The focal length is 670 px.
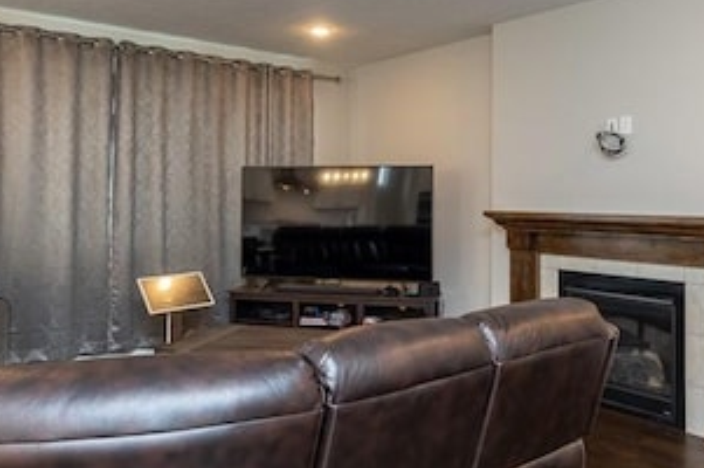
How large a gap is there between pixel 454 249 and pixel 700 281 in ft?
6.85

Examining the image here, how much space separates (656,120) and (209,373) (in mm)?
3242

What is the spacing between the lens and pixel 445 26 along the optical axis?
4.73 meters

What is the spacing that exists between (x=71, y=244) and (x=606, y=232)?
3547mm

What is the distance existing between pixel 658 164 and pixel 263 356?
3.04 m

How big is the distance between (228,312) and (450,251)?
181cm

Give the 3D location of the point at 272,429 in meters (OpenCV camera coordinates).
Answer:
(-0.16, 0.39, 1.42)

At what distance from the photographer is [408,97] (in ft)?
18.6

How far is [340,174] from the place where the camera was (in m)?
5.07

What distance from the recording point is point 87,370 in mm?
1380

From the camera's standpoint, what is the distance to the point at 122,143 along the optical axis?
16.2 feet

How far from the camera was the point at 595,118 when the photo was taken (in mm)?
4051

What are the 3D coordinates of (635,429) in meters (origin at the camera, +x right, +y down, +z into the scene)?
(1.58, 1.07, 3.71)

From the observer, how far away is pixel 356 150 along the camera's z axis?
6.26 metres

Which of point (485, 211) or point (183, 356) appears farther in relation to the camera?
point (485, 211)

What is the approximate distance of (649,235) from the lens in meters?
3.66

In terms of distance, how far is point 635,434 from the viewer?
143 inches

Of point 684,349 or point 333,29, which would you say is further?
point 333,29

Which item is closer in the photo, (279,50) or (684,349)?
(684,349)

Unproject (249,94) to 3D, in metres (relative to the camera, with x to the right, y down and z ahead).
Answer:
(-0.83, -1.16, 5.54)

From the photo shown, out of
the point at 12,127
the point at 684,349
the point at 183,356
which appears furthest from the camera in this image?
the point at 12,127

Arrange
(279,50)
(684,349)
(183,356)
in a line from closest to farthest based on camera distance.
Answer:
(183,356) → (684,349) → (279,50)

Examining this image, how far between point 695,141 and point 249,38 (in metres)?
3.27
